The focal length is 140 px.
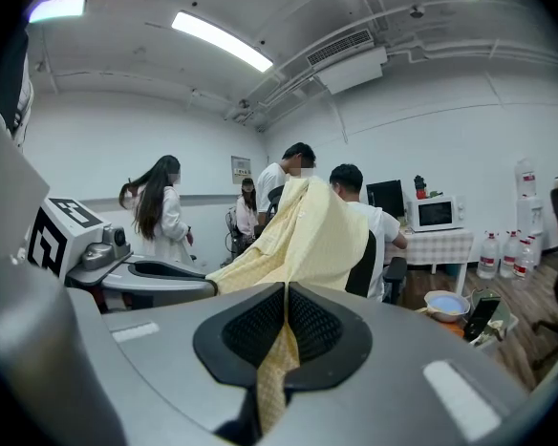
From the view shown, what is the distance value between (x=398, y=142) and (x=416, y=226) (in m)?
1.445

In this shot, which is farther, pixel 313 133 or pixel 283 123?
pixel 283 123

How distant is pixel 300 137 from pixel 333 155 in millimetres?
814

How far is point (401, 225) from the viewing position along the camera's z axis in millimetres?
1162

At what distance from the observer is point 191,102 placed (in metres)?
1.885

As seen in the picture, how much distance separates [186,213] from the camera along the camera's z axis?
6.901ft

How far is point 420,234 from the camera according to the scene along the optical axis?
2.622ft

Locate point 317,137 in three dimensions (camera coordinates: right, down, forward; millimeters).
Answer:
(686, -1541, 2276)

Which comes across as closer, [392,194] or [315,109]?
[392,194]

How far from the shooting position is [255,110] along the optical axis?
2.349 meters

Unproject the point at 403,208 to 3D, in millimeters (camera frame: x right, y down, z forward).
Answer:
(1322, -134, 1227)

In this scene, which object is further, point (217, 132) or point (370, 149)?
point (217, 132)

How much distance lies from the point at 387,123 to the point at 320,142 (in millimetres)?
1138

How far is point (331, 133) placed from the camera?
6.899 feet

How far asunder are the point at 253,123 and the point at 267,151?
2.344 feet

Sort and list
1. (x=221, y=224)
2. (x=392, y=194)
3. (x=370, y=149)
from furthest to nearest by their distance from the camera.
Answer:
(x=221, y=224) → (x=370, y=149) → (x=392, y=194)

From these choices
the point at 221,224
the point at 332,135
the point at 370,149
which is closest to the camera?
the point at 370,149

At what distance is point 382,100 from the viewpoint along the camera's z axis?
1423 mm

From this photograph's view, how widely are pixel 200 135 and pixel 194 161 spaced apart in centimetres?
52.4

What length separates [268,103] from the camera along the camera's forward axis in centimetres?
219.4

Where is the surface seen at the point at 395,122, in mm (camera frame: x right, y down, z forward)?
(1651, -1416, 1417)

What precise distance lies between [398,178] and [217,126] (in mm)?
3215

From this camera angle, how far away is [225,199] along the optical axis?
256.4 centimetres
